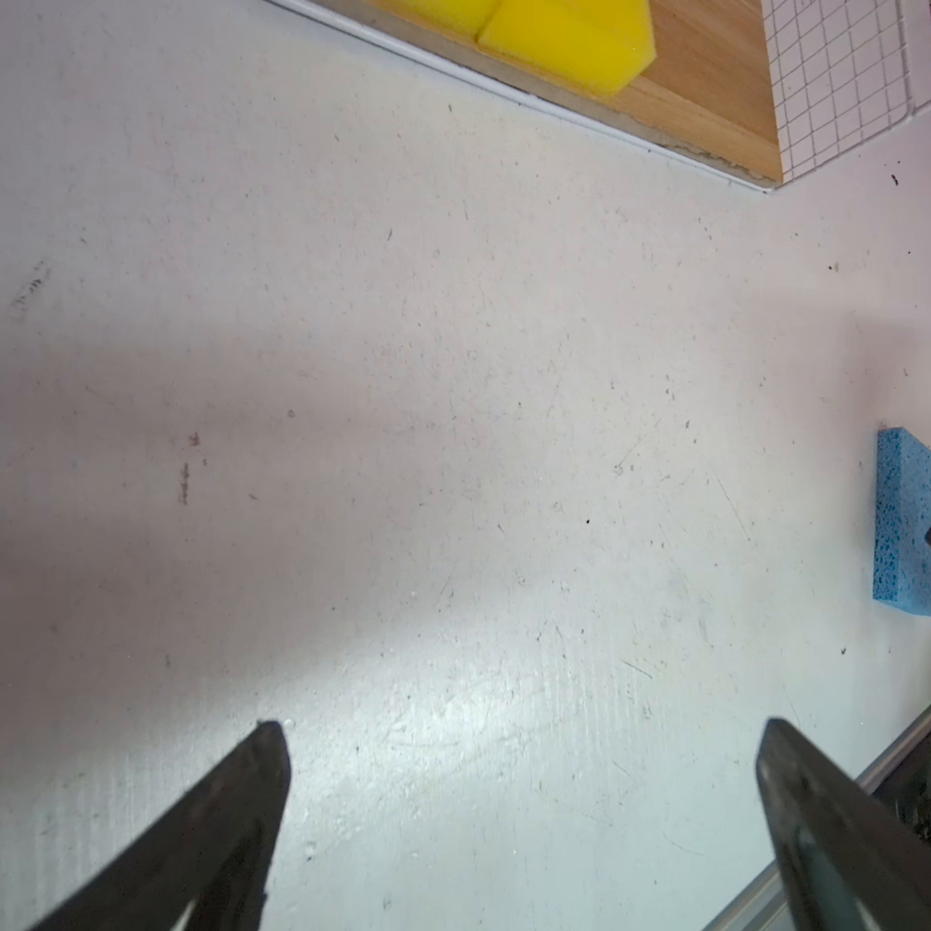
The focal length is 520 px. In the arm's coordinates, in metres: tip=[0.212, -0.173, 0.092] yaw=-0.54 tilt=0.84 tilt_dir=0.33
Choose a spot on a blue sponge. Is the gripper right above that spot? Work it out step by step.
Blue sponge: pixel (908, 467)
Going straight down, the gripper lands at: (357, 666)
Gap right in the image ≈ 0.398 m
Gap up in the image ≈ 0.081 m
Image right, in the arm's axes = (cos(yaw), sin(yaw)) = (cos(-0.54), sin(-0.54)) = (0.858, -0.514)
Image up, in the arm's axes = (-sin(yaw), cos(yaw)) = (0.514, 0.858)
Move = gap right × image right + gap up × image up = 0.398 × (0.858, -0.514) + 0.081 × (0.514, 0.858) = (0.383, -0.135) m
Target = tip + move = (0.212, -0.173) + (0.383, -0.135) = (0.595, -0.308) m
Length of the move = √(0.383² + (-0.135)²) = 0.406 m
Lined up (within 0.02 m)? 0.406 ≥ 0.02, so no
